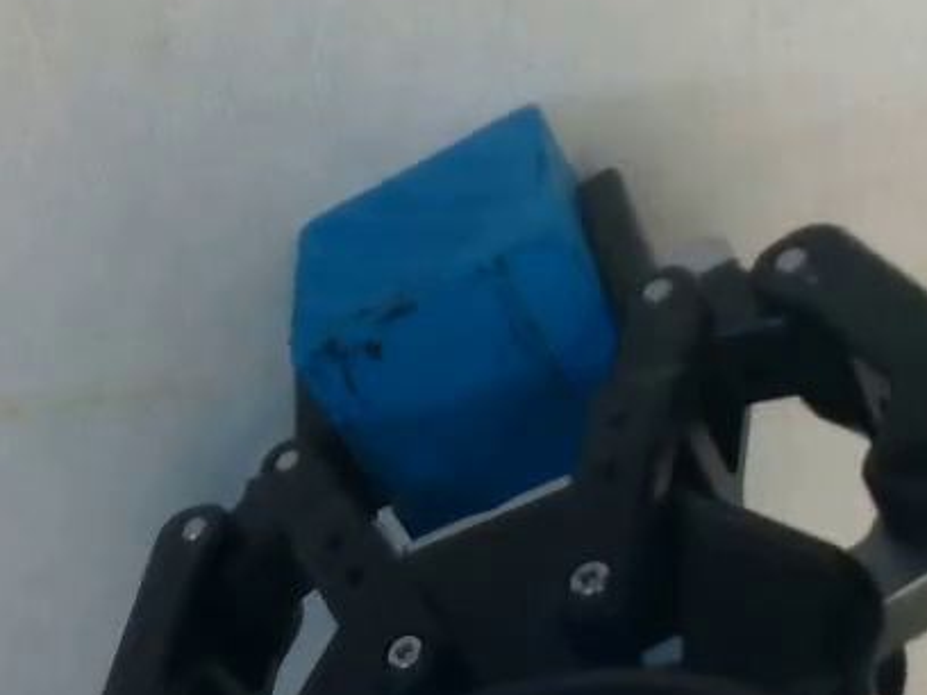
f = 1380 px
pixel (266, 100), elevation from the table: 0.000 m
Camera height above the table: 0.243 m
